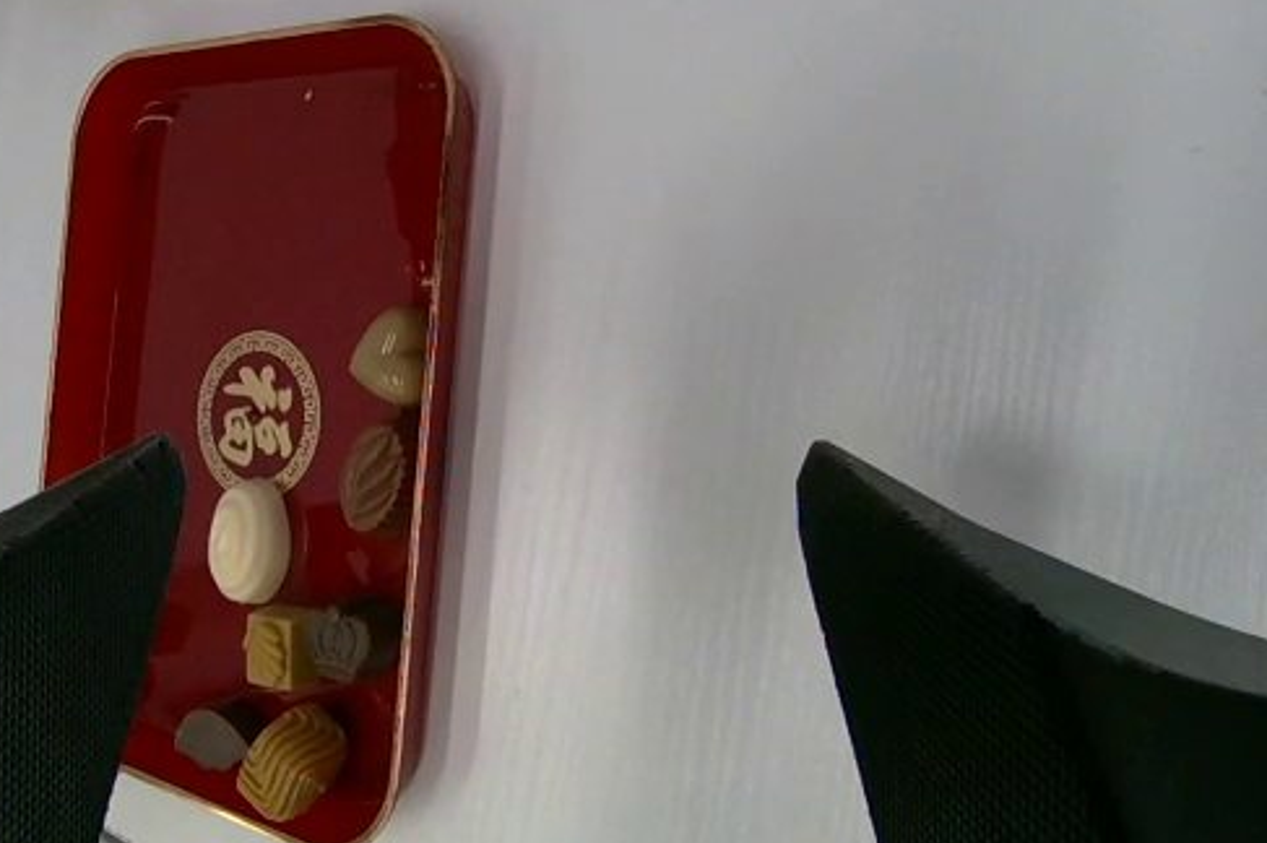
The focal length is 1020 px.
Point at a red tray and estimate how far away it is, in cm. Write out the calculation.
Pixel: (269, 180)
Edges: (216, 806), (281, 31)
Size in pixels = √((281 − 216)² + (806 − 31)²) = 778 px
Actual size ≈ 23.6 cm
Distance = focal length × actual size / size in pixels = 1020 × 23.6 / 778 = 30.9 cm
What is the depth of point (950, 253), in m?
0.226
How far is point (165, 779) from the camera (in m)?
0.317
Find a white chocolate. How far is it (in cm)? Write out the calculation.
Pixel: (251, 519)
Edges: (249, 482), (249, 602)
Size in pixels = 602 − 482 = 120 px
Actual size ≈ 3.7 cm
Distance = focal length × actual size / size in pixels = 1020 × 3.7 / 120 = 31.4 cm
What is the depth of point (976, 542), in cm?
10.5
